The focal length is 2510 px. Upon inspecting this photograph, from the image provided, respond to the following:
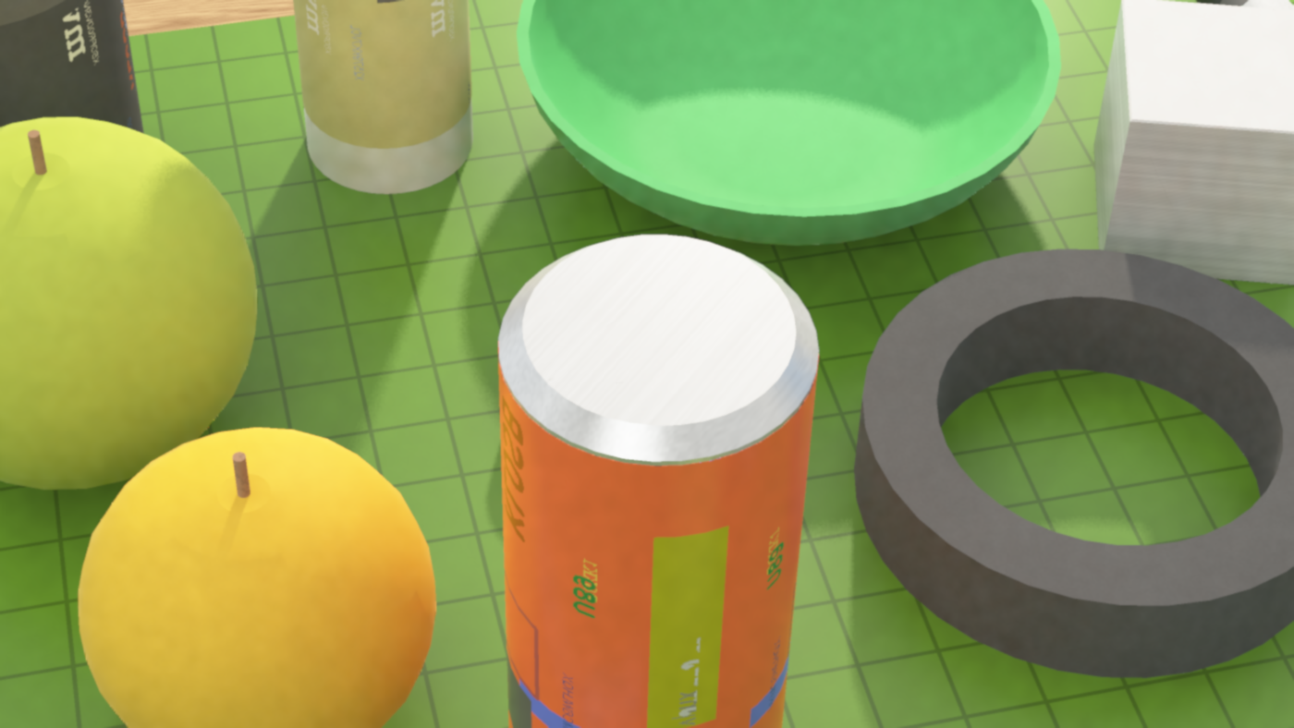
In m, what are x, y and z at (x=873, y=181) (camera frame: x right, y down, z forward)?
(0.058, -0.046, 0.638)

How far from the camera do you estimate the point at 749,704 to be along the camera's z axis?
453 millimetres

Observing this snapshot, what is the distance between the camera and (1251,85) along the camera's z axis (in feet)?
1.96

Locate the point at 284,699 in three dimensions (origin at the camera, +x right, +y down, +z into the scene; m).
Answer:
(-0.068, 0.063, 0.470)

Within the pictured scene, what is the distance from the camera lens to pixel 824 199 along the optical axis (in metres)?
0.63

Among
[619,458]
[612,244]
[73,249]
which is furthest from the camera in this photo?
[73,249]

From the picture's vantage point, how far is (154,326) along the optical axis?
0.52 meters

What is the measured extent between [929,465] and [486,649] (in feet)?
0.34

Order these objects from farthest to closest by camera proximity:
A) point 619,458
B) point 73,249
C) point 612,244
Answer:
1. point 73,249
2. point 612,244
3. point 619,458

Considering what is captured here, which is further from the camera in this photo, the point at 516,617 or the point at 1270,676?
the point at 1270,676

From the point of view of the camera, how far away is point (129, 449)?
531 mm

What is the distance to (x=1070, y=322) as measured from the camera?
586 mm

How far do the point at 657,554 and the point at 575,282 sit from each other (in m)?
0.05

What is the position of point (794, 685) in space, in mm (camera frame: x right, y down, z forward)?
(31, 68, 529)

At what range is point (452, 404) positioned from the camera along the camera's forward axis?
1.919 ft

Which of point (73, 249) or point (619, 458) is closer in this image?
point (619, 458)

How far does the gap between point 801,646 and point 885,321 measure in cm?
10.3

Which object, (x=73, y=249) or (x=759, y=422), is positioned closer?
(x=759, y=422)

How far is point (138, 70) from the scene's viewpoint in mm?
670

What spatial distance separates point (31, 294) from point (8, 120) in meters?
0.08

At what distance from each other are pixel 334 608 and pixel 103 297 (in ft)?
0.30

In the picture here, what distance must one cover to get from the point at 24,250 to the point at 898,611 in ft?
0.66

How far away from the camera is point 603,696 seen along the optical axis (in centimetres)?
44.1
